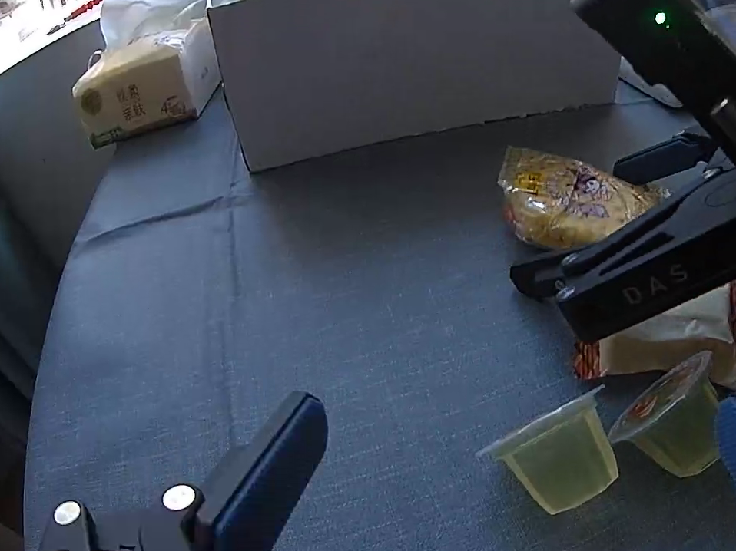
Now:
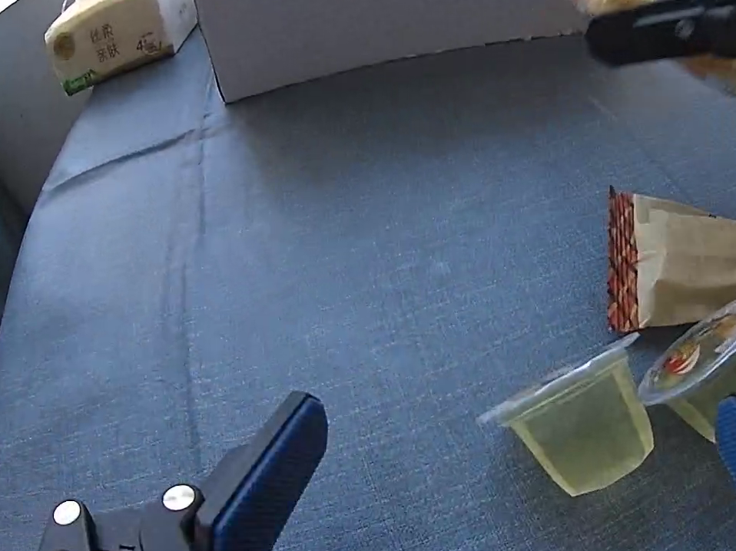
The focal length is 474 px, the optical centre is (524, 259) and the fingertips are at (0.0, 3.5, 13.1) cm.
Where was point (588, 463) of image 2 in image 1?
[565, 489]
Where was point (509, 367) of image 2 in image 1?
[503, 413]
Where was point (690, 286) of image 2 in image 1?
[644, 340]
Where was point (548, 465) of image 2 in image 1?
[532, 490]
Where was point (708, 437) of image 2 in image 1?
[670, 467]
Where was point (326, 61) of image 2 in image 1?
[343, 135]
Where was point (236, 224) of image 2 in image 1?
[266, 288]
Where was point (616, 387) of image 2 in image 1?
[587, 427]
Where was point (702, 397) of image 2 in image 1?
[660, 434]
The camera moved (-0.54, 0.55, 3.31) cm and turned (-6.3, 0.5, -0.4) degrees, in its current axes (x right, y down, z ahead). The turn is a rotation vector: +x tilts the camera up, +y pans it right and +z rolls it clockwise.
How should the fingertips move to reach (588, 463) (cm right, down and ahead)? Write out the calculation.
Match in image 1: (565, 489)
Lens distortion: too large to triangulate
Depth ≈ 11.3 cm
Right of the camera ≈ 1.6 cm
Down from the camera ≈ 5.2 cm
Offset = (right, down, depth) − fingertips = (1.6, 5.2, 11.3) − (0.0, 3.5, 13.1) = (1.6, 1.7, -1.8) cm
Is that point where the fingertips would close? maybe
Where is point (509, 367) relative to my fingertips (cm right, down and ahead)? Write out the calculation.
Match in image 1: (503, 413)
Lens distortion: too large to triangulate
Depth ≈ 14.8 cm
Right of the camera = (x − centre x) × depth / focal length = (509 − 524) × 14.8 / 474 = -0.5 cm
Down from the camera = (y − centre y) × depth / focal length = (367 − 259) × 14.8 / 474 = 3.4 cm
Offset = (right, down, depth) − fingertips = (-0.5, 3.4, 14.8) − (0.0, 3.5, 13.1) = (-0.5, -0.1, 1.7) cm
Is that point where the fingertips would close? no
